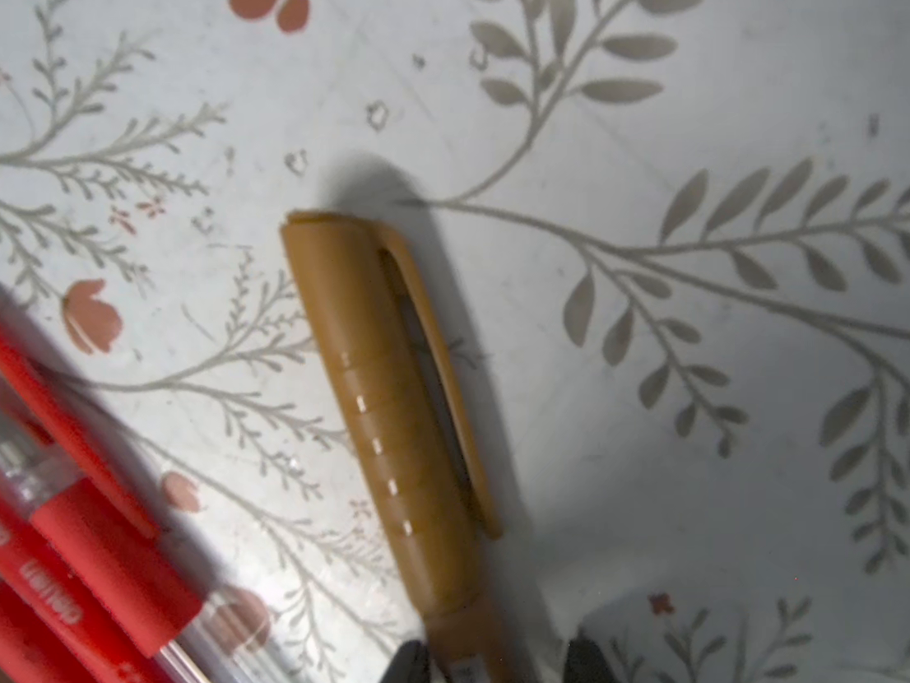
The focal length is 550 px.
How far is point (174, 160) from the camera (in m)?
0.087
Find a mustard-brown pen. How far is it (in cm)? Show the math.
Location: (396, 406)
Edges: (391, 552), (498, 515)
Apparent span = √((498 − 391)² + (552 − 515)²) = 113 px
Actual span ≈ 1.8 cm
Depth = focal length × actual span ÷ apparent span = 550 × 1.8 ÷ 113 = 8.8 cm
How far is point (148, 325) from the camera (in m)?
0.092
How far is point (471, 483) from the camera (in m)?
0.090
